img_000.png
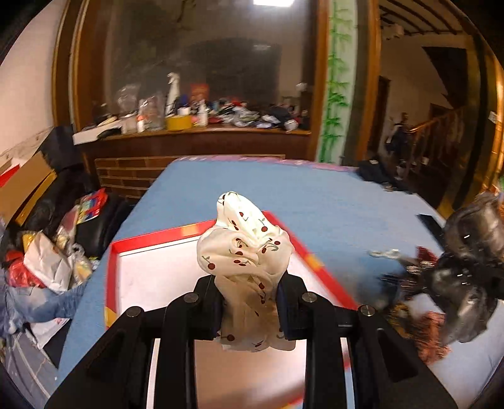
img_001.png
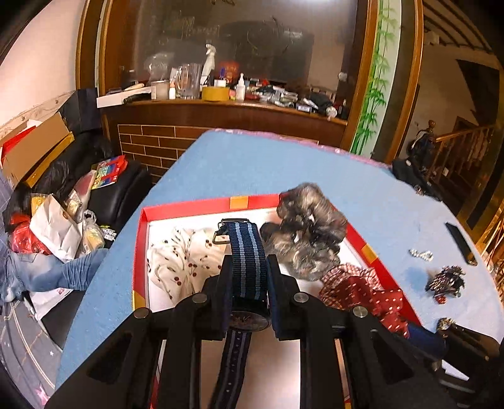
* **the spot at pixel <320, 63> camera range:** 626mm
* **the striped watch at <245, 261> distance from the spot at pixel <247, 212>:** 156mm
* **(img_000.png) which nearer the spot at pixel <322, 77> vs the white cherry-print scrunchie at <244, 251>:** The white cherry-print scrunchie at <244, 251>
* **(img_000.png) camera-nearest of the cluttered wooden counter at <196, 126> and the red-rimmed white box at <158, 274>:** The red-rimmed white box
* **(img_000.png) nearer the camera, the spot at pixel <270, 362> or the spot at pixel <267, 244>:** The spot at pixel <267, 244>
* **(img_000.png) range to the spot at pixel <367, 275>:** 253mm
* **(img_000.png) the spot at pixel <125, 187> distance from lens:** 839mm
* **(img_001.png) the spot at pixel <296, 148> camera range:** 523mm
